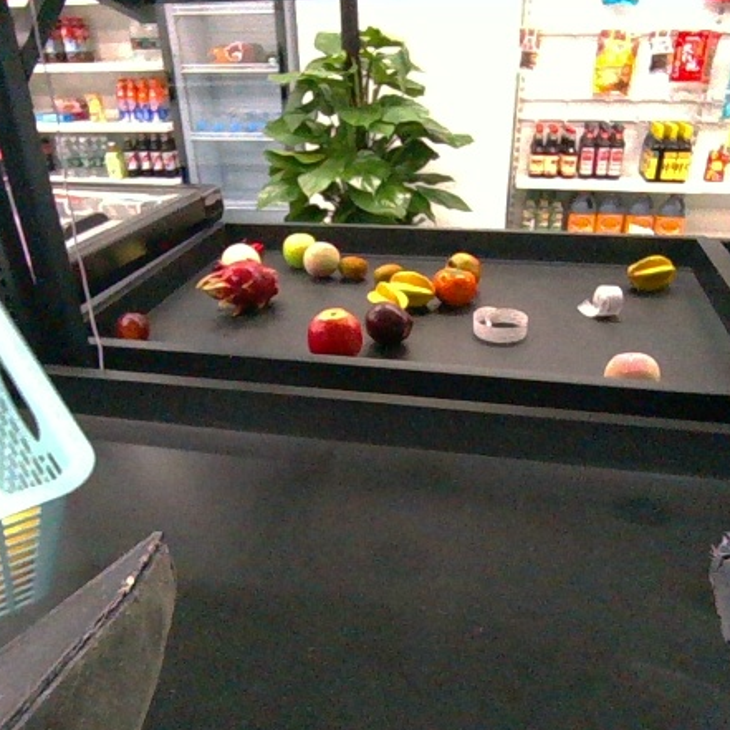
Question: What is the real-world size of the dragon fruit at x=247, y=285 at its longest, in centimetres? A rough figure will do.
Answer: About 13 cm.

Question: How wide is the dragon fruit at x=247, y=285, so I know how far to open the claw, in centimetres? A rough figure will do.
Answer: 9 cm wide.

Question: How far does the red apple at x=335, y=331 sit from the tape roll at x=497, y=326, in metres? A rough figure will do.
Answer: Around 0.30 m.

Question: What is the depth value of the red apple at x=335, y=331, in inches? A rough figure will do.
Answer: Looks like 43 in.

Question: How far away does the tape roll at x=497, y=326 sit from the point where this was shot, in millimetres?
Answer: It's about 1184 mm away.

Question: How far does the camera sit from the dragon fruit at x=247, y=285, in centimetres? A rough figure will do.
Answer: Looks like 126 cm.

